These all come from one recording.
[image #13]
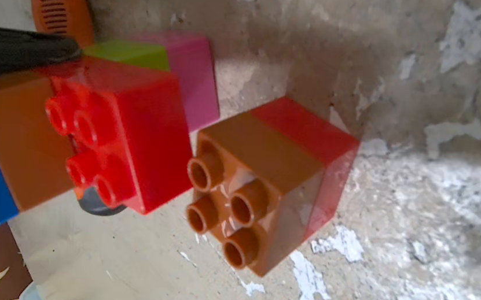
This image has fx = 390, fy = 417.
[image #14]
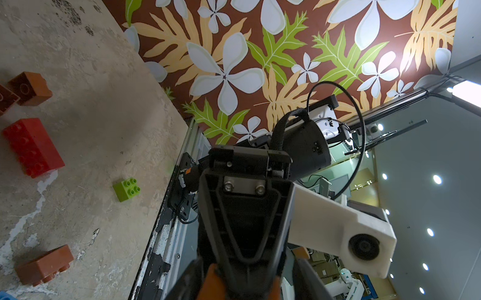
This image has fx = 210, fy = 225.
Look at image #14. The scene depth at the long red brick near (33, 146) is 10.3 inches.
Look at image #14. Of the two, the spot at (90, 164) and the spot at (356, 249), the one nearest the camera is the spot at (356, 249).
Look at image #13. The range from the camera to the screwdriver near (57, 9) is 7.6 inches.
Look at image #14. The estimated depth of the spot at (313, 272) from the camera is 3.1 inches.
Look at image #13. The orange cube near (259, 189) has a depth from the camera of 3.8 inches.
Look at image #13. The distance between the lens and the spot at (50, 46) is 5.1 inches.
